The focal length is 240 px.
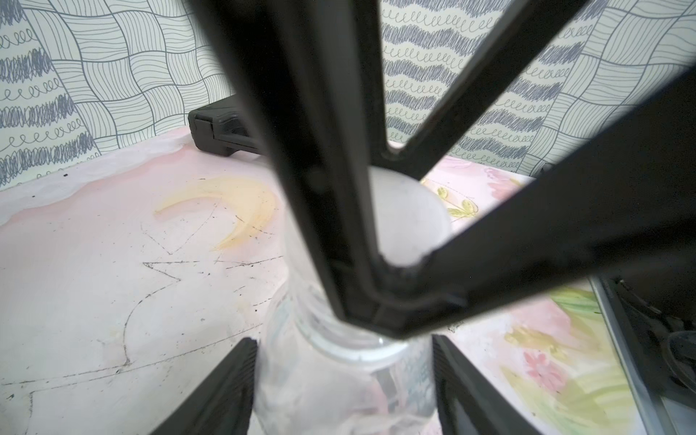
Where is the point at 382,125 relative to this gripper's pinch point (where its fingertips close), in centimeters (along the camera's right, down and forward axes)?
(1.1, -7.4, -2.4)

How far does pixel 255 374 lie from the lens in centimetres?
9.3

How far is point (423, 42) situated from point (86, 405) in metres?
0.64

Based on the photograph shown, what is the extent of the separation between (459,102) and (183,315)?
0.26 meters

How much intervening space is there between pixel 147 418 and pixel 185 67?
0.59 m

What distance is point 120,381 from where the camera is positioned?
17.7 cm

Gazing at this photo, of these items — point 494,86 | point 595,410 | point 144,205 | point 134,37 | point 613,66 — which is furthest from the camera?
point 134,37

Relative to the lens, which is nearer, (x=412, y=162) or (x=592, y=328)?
(x=412, y=162)

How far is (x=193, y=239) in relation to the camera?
0.28 meters

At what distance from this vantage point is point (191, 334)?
20.5cm

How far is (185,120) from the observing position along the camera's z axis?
0.56 m

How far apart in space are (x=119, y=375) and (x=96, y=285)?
3.91 inches

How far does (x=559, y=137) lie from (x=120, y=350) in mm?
695

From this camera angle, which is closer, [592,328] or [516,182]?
[592,328]

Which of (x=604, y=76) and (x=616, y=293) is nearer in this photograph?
(x=616, y=293)

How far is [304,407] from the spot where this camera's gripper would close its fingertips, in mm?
22

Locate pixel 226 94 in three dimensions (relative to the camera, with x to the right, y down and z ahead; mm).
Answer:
(-304, -286, 636)

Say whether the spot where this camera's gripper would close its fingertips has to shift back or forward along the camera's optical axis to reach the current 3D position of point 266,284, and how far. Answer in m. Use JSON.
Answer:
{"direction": "forward", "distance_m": 0.151}

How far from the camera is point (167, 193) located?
0.34 m

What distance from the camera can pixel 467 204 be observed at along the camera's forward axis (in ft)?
1.23

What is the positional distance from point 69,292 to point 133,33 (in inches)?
17.01

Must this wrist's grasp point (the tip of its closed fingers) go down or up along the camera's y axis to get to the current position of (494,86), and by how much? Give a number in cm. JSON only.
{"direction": "up", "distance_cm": 7.9}

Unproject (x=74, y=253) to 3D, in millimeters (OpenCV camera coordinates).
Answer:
(-285, 42, 257)

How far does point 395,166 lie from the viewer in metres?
0.07

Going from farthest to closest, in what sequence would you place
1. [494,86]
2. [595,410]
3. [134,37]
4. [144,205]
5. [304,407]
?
1. [134,37]
2. [144,205]
3. [595,410]
4. [304,407]
5. [494,86]

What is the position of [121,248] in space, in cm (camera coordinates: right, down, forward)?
(-24.4, 3.8, 26.7)

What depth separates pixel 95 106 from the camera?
0.41 metres
